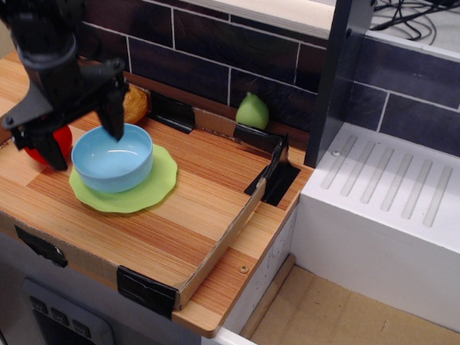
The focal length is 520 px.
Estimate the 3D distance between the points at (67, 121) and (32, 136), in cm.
3.1
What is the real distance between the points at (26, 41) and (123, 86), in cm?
9.4
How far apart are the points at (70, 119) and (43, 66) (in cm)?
6.8
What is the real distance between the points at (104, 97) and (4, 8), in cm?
10.2
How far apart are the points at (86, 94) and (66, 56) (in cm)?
4.8
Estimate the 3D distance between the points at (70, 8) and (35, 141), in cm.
10.5
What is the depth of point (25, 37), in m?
0.33
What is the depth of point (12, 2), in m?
0.32
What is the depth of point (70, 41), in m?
0.35
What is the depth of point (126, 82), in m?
0.41
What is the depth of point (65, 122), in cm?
40.0
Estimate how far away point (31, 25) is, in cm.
31.9
